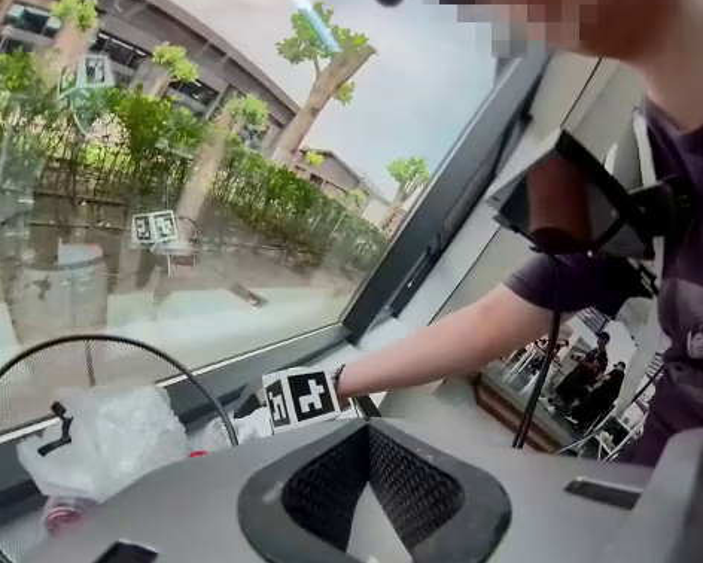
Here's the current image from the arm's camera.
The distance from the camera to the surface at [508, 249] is 141 centimetres.
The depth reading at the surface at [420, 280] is 161 centimetres.
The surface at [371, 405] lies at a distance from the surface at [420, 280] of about 120 centimetres.
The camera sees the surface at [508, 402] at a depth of 211 centimetres.
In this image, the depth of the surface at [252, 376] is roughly 45 centimetres.
